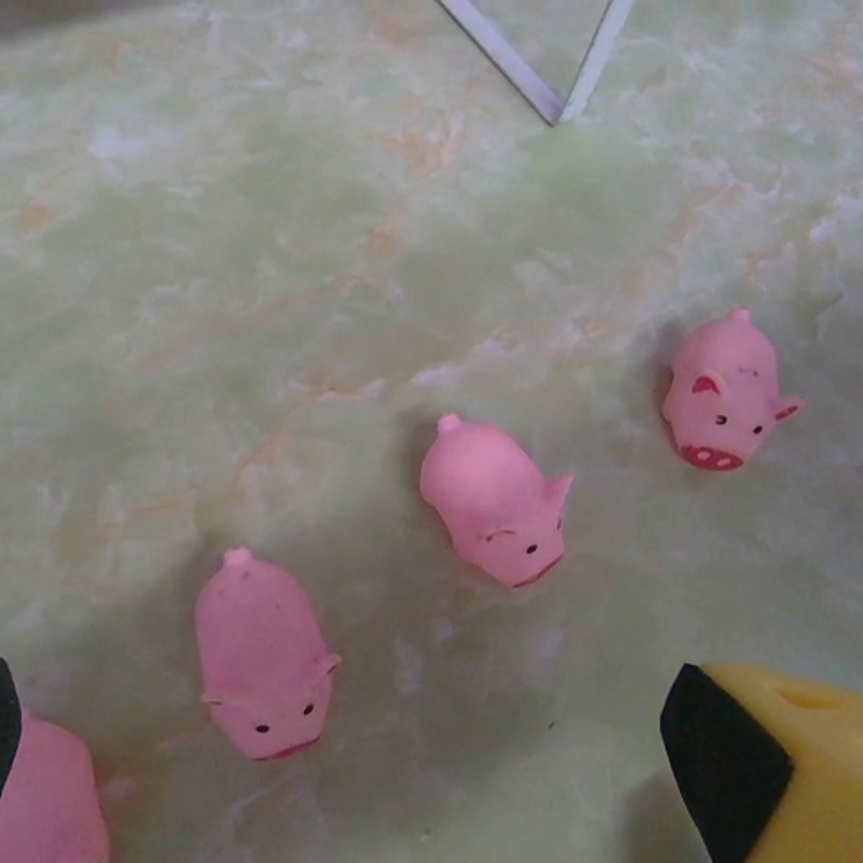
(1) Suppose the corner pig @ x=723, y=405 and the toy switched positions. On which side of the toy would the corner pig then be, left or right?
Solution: left
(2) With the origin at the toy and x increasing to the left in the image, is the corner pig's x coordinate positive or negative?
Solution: negative
